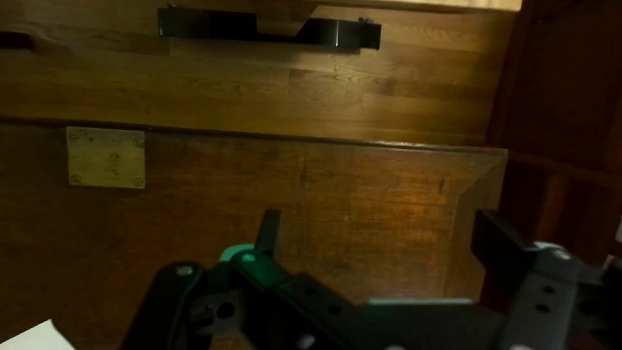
Please determine whether the brass plate at (106, 158) is closer to the camera than the surface at (438, 173). Answer yes or no.
Yes.
